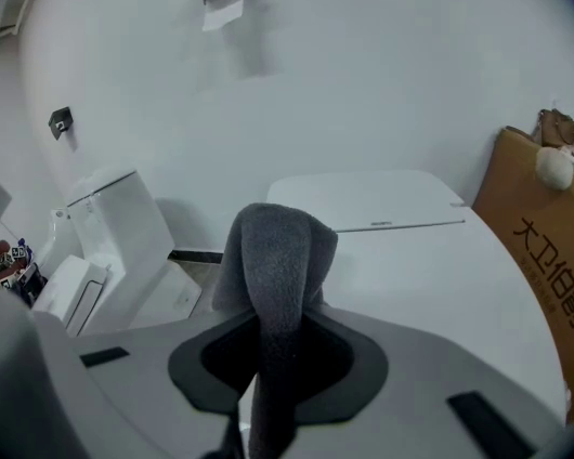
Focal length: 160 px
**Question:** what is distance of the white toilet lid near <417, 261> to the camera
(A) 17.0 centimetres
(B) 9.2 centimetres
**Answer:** A

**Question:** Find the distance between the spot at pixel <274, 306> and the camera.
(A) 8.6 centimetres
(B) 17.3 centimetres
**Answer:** A

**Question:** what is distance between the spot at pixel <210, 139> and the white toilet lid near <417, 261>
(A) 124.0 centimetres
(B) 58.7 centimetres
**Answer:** B

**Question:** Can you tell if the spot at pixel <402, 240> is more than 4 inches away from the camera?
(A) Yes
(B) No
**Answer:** A

